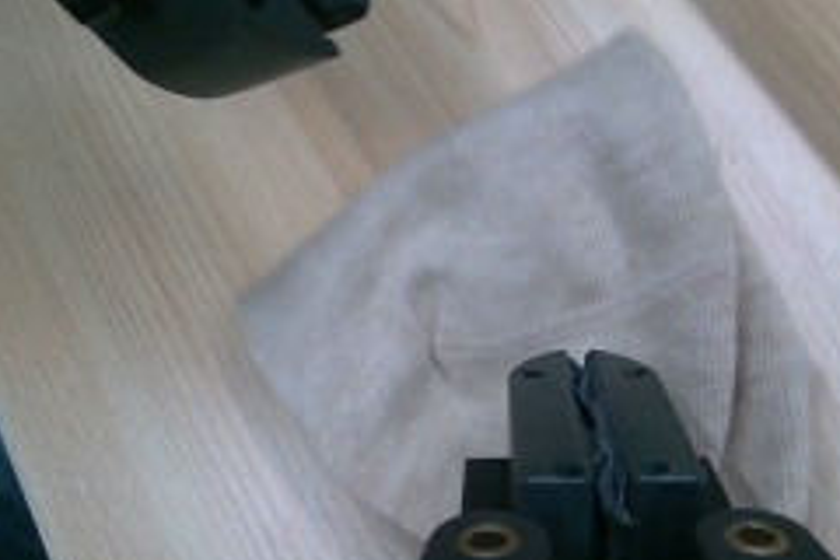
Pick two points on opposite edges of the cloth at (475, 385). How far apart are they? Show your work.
Actual size ≈ 9.1 cm
Opposite edges: (322, 457), (754, 257)
Size in the image = √((754 - 322)² + (457 - 257)²) = 476 px
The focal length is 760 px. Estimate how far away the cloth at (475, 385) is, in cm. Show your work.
Depth = focal length · actual size / size in the image = 760 · 9.1 / 476 = 14.5 cm
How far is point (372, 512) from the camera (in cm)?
14.1
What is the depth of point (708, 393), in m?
0.13
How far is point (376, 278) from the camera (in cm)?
15.3
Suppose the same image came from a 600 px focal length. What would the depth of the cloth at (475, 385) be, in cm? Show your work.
Depth = focal length · actual size / size in the image = 600 · 9.1 / 476 = 11.5 cm
